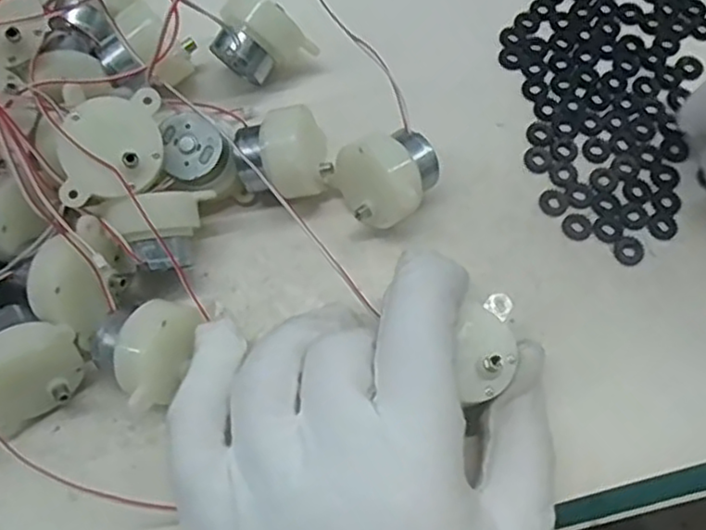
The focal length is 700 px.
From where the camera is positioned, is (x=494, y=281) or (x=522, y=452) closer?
(x=522, y=452)

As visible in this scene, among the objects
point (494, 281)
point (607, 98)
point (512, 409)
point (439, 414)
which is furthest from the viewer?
point (607, 98)

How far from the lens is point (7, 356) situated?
0.21 metres

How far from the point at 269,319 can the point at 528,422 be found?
0.10 meters

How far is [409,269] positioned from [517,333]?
54 millimetres

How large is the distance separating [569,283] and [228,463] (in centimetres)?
13.4

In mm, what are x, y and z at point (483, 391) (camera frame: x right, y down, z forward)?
(40, 39, 214)

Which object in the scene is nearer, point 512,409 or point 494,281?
point 512,409

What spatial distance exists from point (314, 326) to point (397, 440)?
5.2 centimetres

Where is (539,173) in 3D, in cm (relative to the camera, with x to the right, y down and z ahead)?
(7.2, -3.5, 26.8)

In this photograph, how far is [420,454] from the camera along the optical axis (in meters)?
0.18

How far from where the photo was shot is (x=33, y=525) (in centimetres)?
22.5

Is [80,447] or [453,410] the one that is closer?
[453,410]

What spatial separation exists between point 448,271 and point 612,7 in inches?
6.11

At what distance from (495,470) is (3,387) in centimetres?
15.2

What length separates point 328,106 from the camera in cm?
28.3

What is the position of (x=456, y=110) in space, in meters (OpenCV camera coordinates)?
(0.041, -0.061, 0.277)

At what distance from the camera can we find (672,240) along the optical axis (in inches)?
10.15

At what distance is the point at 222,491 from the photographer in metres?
0.20

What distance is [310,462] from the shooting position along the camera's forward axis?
0.618 ft

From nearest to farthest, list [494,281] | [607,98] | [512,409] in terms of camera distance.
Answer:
[512,409] → [494,281] → [607,98]

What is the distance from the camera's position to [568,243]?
257mm

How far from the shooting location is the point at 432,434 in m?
0.19
